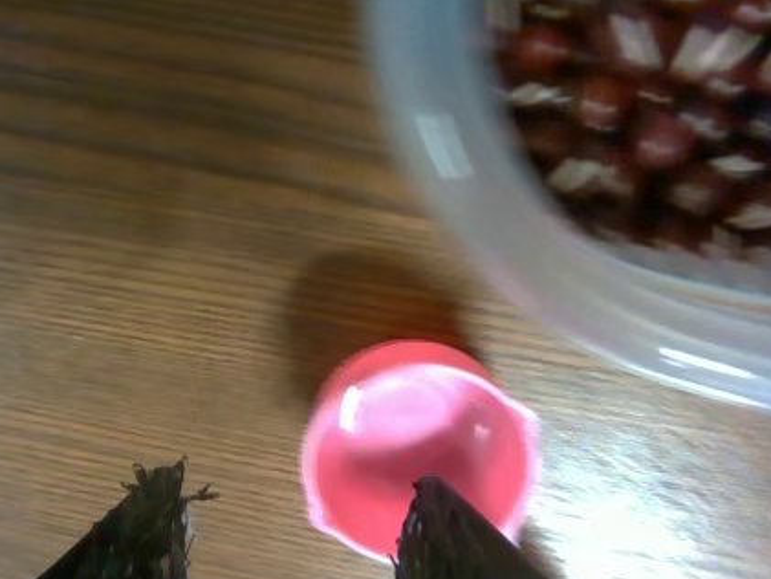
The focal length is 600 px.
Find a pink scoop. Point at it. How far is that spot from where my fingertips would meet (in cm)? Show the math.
Where the fingertips would meet: pixel (301, 501), depth ~ 9.5 cm
Pink scoop: pixel (414, 418), depth ~ 13.6 cm
Forward = object depth - fingertip depth = 13.6 - 9.5 = 4.1 cm
Right of the fingertips ~ 2.6 cm
Down from the fingertips ~ -0.4 cm
Straight-line distance = sqrt(forward**2 + right**2 + down**2) = sqrt(4.1**2 + 2.6**2 + (-0.4)**2) = 4.9 cm
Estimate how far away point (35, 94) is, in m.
0.136
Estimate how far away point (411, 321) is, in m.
0.137
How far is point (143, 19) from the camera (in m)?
0.130
